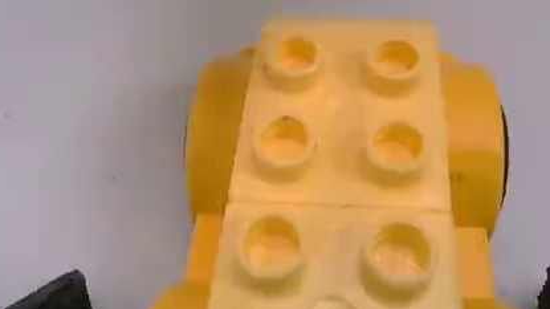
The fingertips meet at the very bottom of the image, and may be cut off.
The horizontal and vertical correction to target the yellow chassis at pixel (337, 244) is 2 mm right and 27 mm up.
